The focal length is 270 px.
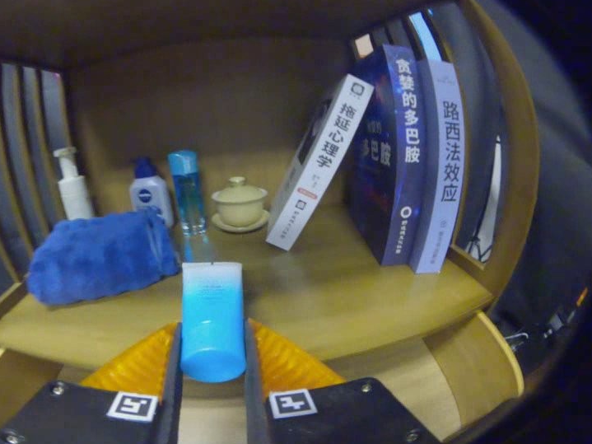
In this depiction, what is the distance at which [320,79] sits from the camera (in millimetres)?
429

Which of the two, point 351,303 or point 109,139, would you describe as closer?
point 351,303

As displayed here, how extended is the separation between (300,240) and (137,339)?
0.261 metres

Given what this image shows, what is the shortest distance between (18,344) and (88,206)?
0.276 m

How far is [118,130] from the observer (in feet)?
1.187

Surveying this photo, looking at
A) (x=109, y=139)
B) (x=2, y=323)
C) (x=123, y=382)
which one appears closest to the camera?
(x=123, y=382)

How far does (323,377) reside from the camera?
0.088 meters

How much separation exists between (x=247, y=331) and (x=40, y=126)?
1.369 ft

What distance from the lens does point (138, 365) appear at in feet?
0.268

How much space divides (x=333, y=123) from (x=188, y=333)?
0.283 m

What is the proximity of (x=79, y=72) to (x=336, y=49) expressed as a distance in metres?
0.476

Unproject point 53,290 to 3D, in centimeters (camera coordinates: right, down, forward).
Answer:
(-23.2, 8.2, 17.8)

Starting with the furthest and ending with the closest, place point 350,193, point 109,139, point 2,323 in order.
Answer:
point 350,193 → point 109,139 → point 2,323

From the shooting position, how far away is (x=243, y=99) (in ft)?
1.340

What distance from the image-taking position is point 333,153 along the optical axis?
0.311 m

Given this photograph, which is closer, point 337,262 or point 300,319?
point 300,319

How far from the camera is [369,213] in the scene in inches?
14.60

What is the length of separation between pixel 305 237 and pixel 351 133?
17.8 centimetres

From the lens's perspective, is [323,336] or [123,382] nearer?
[123,382]

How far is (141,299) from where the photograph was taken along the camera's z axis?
0.235m

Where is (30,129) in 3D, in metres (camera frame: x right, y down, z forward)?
(-0.345, -0.154, 0.209)

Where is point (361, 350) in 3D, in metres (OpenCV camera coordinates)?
(0.062, 0.117, 0.195)

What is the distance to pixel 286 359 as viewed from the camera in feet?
0.340
